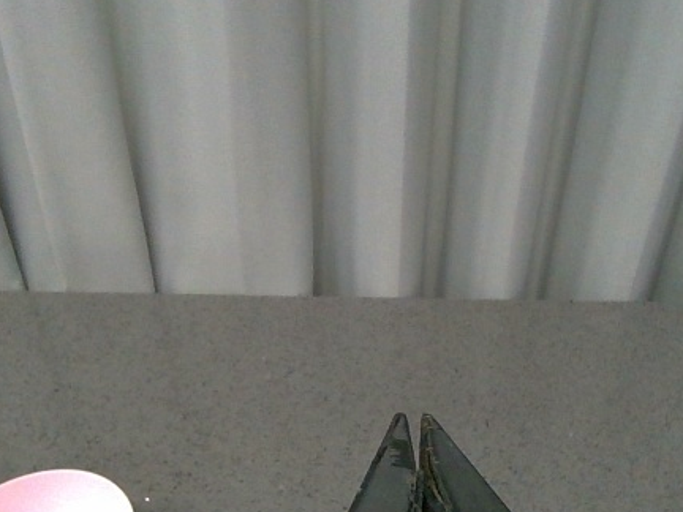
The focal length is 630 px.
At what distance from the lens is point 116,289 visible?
68.3 cm

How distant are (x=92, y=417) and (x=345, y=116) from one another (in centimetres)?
35.5

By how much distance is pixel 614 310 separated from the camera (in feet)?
2.15

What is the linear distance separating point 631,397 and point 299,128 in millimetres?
384

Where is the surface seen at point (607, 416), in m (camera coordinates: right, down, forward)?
(0.221, 0.133, 0.512)

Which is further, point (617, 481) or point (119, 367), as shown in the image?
point (119, 367)

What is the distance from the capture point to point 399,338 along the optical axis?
1.992ft

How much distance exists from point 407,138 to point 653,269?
0.33m

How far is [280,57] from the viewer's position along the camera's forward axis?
0.56 meters

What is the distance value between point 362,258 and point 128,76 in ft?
0.95

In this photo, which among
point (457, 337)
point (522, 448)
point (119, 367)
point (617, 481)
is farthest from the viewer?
point (457, 337)

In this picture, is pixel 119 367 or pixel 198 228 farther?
pixel 198 228

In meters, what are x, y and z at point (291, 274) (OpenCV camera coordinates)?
(-0.053, 0.020, 0.680)

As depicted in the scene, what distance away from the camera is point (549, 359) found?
0.58 m

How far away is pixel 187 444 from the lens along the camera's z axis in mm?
484

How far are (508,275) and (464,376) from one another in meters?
0.17

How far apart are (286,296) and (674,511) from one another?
1.361 ft

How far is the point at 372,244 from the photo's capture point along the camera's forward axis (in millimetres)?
667

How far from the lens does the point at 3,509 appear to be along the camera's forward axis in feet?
1.25

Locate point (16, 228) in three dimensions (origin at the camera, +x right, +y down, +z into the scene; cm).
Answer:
(-34.0, -2.9, 66.0)

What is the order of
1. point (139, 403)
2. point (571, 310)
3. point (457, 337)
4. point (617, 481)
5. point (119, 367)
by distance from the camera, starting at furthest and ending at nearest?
point (571, 310)
point (457, 337)
point (119, 367)
point (139, 403)
point (617, 481)

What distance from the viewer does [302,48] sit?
573mm

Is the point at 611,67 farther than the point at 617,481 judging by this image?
Yes
